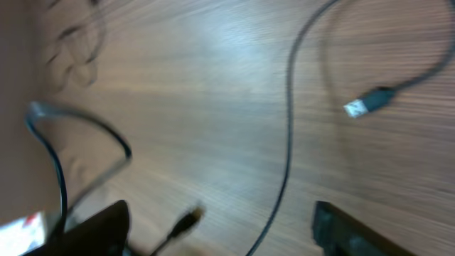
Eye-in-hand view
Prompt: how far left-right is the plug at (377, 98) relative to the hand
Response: About 12.2 cm to the right.

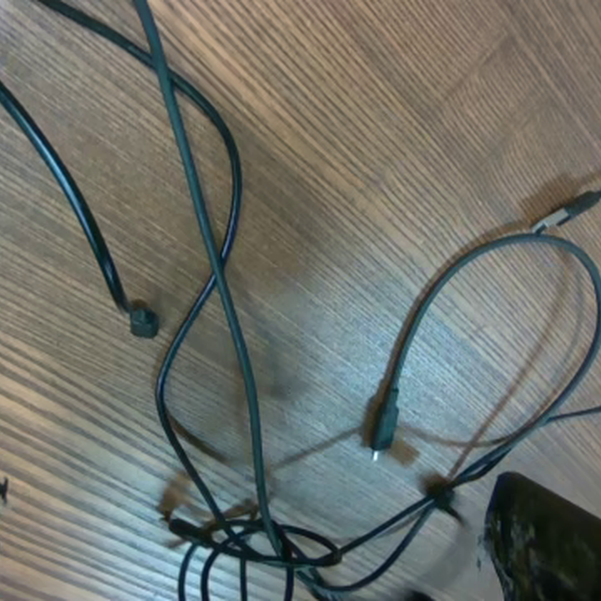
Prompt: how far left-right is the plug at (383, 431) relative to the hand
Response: About 7.1 cm to the right.

